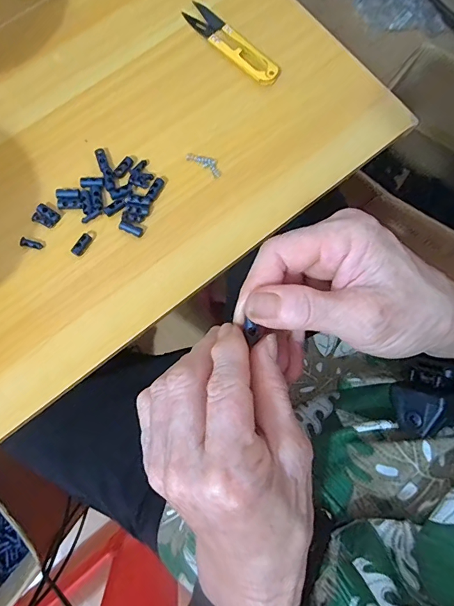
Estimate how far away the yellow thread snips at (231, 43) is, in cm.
36.1
